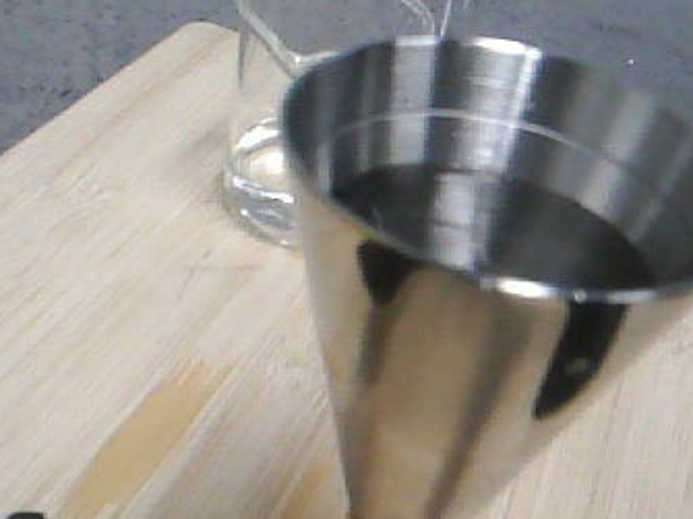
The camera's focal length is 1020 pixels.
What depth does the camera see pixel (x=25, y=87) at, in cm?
35.7 centimeters

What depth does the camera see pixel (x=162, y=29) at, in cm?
40.9 centimeters

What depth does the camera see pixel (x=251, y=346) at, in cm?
24.5 centimeters

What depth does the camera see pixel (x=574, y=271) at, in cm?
11.3 centimeters

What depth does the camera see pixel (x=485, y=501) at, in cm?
12.0 centimeters

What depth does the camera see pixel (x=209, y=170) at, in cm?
30.2 centimeters

